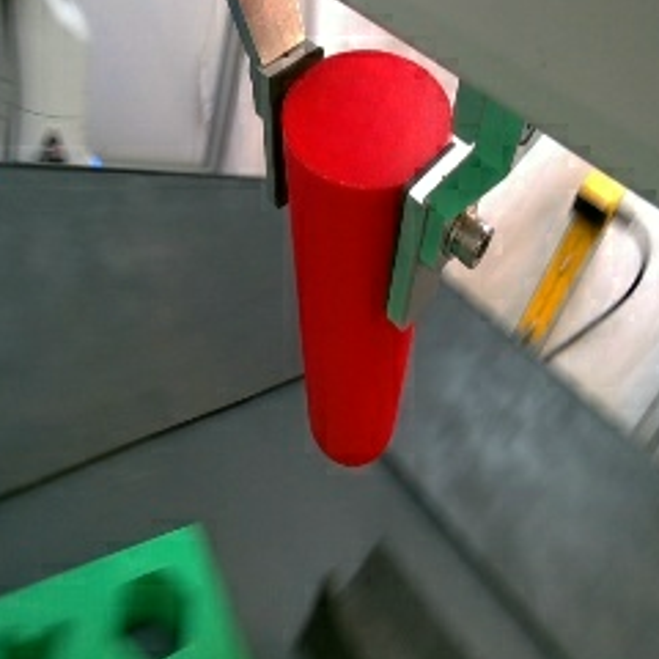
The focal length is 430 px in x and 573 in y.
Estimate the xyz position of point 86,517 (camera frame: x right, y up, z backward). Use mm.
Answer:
(-210, -122, -365)

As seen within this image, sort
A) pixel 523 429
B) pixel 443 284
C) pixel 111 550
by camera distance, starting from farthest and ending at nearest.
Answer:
pixel 443 284
pixel 523 429
pixel 111 550

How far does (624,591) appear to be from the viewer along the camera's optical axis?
45.6 cm

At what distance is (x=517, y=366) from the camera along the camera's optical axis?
0.56 m

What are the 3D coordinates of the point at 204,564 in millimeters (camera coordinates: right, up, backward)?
(-95, -134, -324)

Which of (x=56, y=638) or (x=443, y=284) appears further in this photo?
(x=443, y=284)

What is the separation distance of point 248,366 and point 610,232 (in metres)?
0.50

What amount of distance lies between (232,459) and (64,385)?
0.17m

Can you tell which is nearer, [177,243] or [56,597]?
[56,597]

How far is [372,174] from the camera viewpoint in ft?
0.42

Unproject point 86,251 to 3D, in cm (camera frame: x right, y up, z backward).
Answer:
(-23.4, 5.7, -40.5)

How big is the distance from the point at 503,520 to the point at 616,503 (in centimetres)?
12.1

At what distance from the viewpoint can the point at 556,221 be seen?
60.9 centimetres

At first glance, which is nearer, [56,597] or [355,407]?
[355,407]

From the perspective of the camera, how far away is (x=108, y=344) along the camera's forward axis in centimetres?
41.3

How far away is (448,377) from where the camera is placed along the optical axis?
57.5cm

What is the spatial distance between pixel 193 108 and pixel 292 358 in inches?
26.08

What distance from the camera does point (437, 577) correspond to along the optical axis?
0.47m

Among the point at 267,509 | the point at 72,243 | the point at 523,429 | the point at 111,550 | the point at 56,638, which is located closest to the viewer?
the point at 56,638

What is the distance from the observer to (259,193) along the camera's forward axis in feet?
1.86

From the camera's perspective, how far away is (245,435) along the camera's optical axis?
0.50m

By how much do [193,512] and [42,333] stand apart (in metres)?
0.18

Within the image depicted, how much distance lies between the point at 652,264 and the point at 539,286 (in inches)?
5.09
